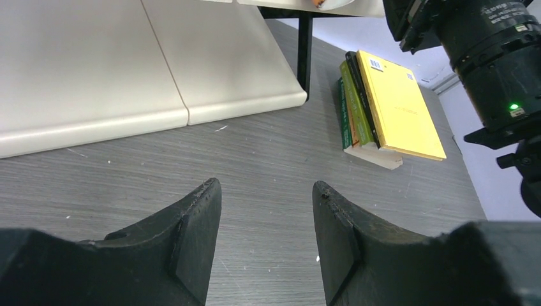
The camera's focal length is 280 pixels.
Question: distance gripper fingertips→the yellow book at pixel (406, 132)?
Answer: approximately 40.9 centimetres

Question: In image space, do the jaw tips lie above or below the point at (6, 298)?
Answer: above

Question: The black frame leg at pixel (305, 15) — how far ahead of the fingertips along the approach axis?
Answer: approximately 40.6 centimetres

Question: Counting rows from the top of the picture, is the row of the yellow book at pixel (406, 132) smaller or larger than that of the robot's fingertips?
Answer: smaller

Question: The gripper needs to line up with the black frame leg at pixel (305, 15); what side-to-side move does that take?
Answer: right 6.3 centimetres

